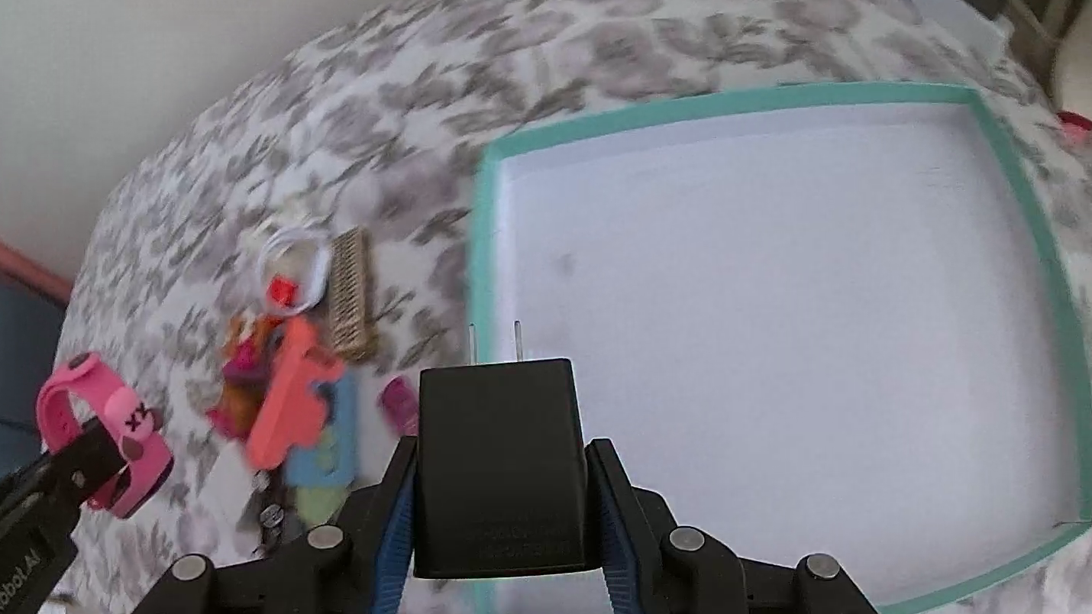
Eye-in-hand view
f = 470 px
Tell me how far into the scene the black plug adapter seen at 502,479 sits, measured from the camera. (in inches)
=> Around 4 inches
